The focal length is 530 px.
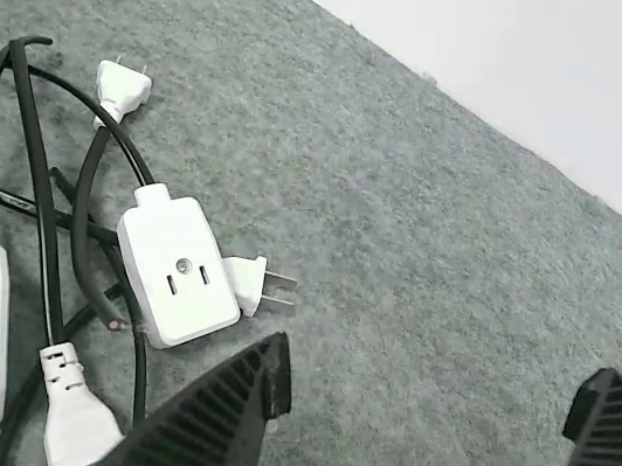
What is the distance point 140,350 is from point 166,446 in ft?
0.348

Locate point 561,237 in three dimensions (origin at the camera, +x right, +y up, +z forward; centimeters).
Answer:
(17.6, -0.3, 36.5)

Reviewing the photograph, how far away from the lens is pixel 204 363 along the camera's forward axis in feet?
0.653

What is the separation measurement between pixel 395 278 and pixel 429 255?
34mm

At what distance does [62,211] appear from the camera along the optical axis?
0.213 meters

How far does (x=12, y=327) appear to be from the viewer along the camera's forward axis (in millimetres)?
176

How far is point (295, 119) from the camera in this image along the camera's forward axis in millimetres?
324

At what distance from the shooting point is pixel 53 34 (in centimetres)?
27.3

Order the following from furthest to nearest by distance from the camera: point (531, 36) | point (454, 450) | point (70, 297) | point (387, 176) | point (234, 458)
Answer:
1. point (531, 36)
2. point (387, 176)
3. point (454, 450)
4. point (70, 297)
5. point (234, 458)

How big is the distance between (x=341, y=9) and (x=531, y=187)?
20.6cm

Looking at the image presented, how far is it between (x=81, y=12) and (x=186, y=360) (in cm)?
20.7

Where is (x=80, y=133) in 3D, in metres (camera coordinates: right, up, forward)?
(-0.101, 0.043, 0.237)

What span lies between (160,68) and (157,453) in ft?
0.843

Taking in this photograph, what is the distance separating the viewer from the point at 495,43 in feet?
1.320

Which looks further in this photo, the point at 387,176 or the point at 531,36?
the point at 531,36

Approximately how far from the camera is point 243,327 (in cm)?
21.1

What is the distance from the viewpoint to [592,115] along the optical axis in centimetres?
40.2

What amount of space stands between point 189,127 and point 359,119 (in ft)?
0.393

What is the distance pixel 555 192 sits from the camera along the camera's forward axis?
0.399 m

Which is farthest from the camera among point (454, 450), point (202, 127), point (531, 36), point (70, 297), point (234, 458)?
point (531, 36)

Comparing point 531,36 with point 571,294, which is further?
point 531,36

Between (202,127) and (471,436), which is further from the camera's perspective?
(202,127)

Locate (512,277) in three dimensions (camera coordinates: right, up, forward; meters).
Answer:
(0.122, -0.027, 0.315)
